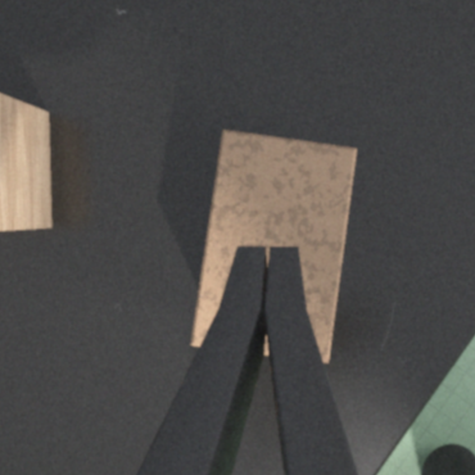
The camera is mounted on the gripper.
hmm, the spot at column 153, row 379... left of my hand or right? left
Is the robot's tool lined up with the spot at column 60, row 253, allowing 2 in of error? nope
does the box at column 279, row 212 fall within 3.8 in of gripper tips yep
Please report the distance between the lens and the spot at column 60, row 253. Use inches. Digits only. 8.6
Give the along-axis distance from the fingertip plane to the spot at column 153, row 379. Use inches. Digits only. 1.2
